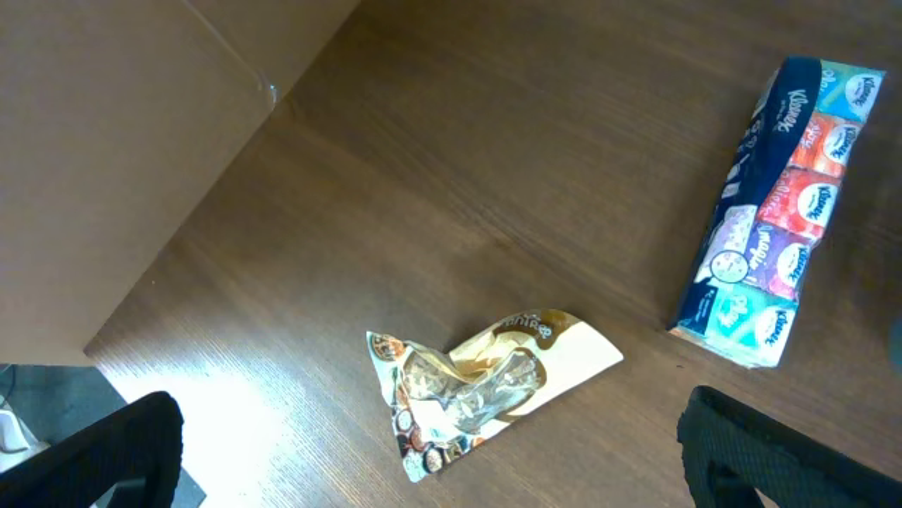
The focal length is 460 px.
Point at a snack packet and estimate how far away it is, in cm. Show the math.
Pixel: (458, 394)
Opposite edges: (391, 407), (609, 343)
Span in the image = sqrt((609 - 391)^2 + (407 - 343)^2) = 227 px
Physical span ≈ 19.8 cm
Depth = focal length * physical span / span in the image = 460 * 19.8 / 227 = 40.1 cm
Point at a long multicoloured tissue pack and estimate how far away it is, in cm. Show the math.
Pixel: (815, 103)
Opposite edges: (721, 355), (828, 62)
Span in the image = sqrt((828 - 721)^2 + (355 - 62)^2) = 312 px
Physical span ≈ 26.8 cm
Depth = focal length * physical span / span in the image = 460 * 26.8 / 312 = 39.5 cm
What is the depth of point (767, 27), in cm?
47.4
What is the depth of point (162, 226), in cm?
54.8
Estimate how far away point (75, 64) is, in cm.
39.0
